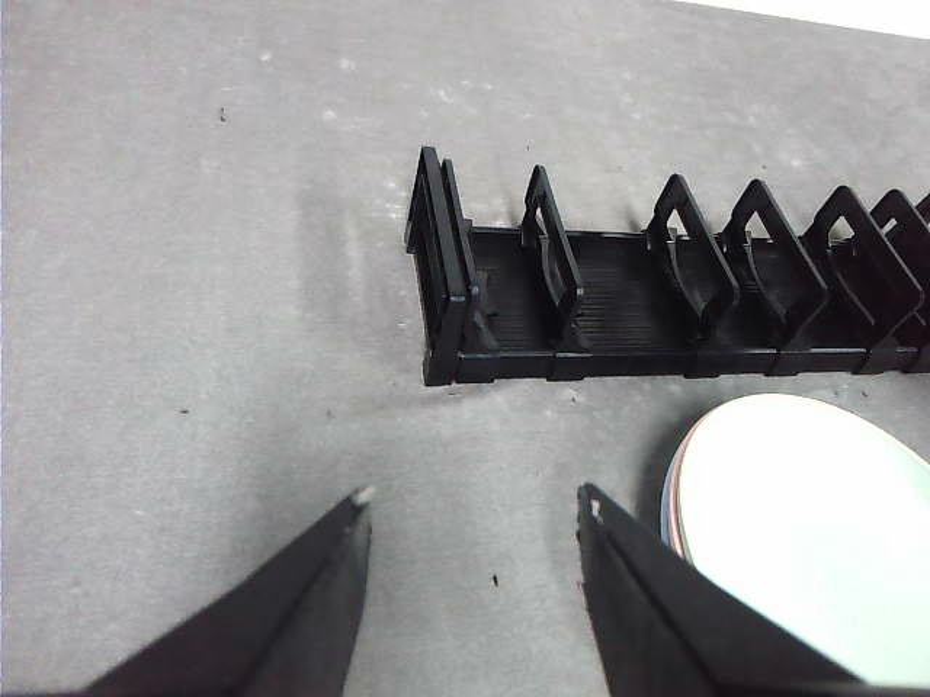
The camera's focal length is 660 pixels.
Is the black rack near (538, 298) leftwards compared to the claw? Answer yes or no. no
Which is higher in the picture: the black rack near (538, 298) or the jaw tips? the black rack near (538, 298)
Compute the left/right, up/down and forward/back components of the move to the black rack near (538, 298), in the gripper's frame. 3.9 cm to the right, 4.8 cm down, 30.7 cm forward
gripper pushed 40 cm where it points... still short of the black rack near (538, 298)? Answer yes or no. no
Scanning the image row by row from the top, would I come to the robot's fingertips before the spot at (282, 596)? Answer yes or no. yes
